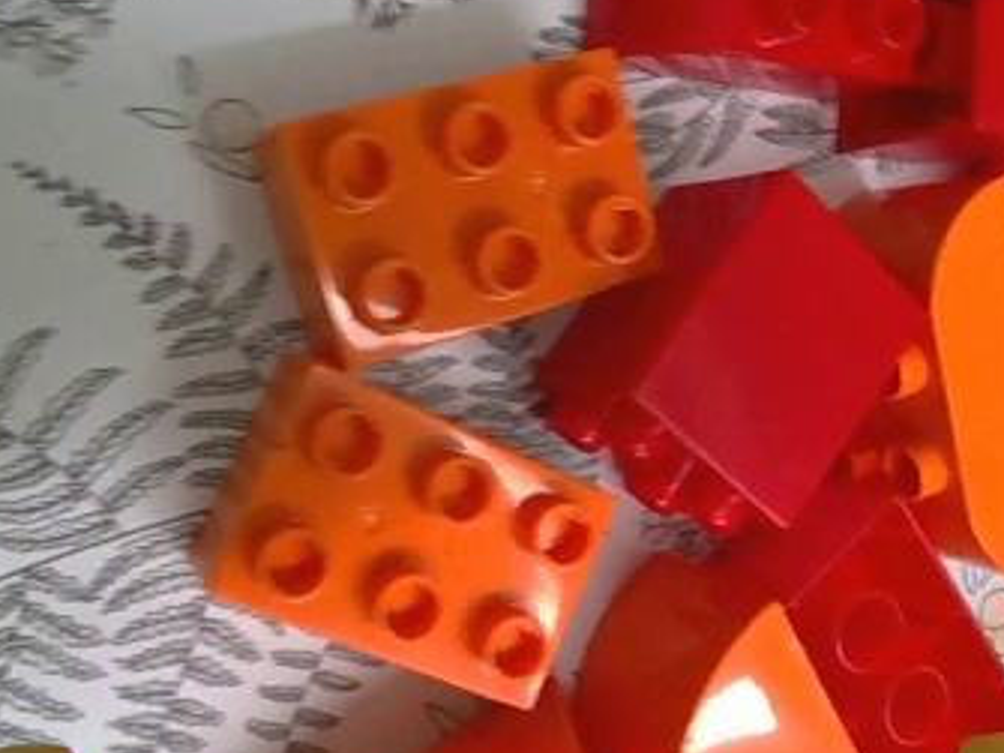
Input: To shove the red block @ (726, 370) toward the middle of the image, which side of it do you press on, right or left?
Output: right
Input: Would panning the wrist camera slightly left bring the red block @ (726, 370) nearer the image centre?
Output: no
